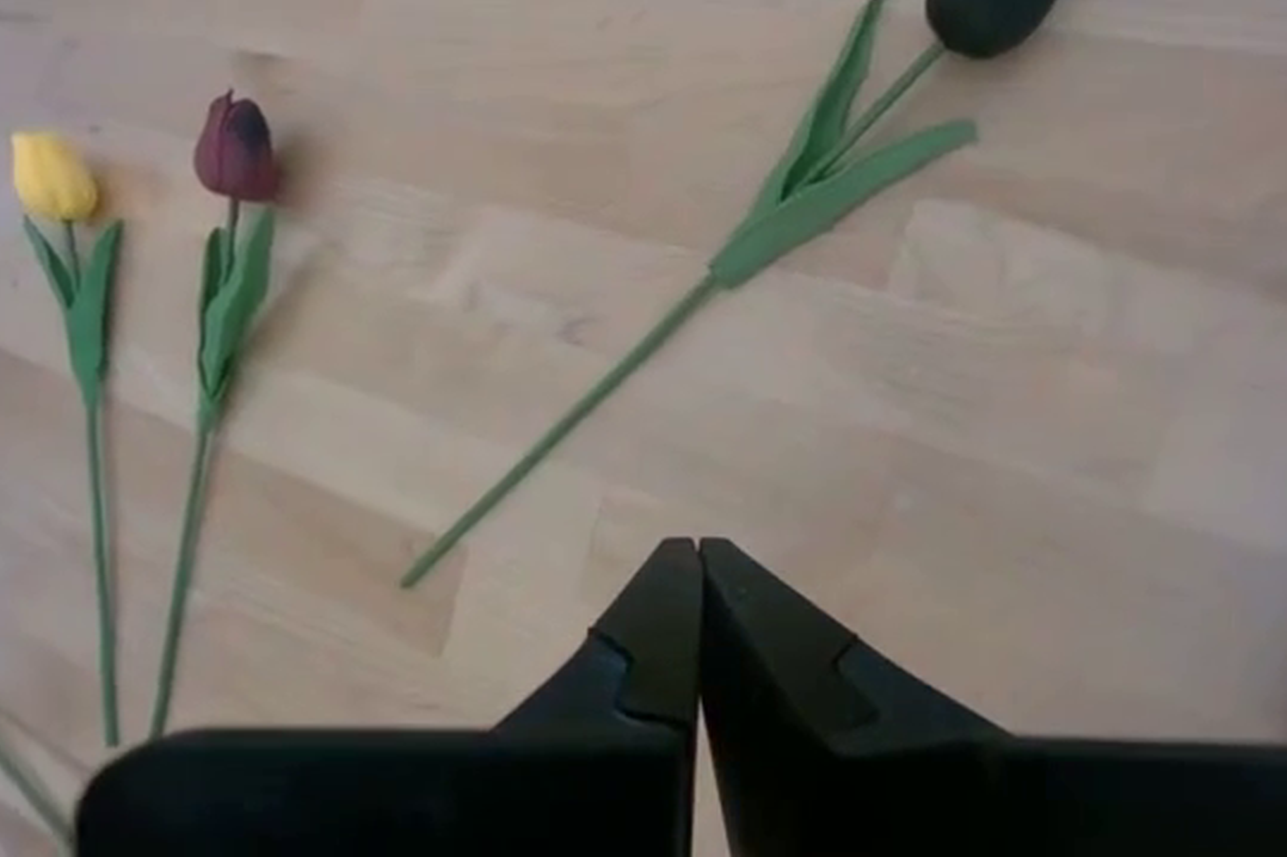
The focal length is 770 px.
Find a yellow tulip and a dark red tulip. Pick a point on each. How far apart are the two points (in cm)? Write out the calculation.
Yellow tulip: at (56, 180), depth: about 39.0 cm
Dark red tulip: at (235, 156), depth: about 34.0 cm
Offset across the image: about 11.8 cm
Depth offset = 39.0 - 34.0 = 5.0 cm
Total distance = sqrt(offset across the image^2 + depth offset^2) = sqrt(11.8^2 + 5.0^2) = 12.8 cm
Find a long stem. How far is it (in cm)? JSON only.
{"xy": [204, 418], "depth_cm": 37.3}
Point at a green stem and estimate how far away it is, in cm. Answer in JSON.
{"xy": [698, 297], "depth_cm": 29.3}
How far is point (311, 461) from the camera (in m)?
0.35
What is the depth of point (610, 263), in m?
0.31
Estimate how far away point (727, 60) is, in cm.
29.3
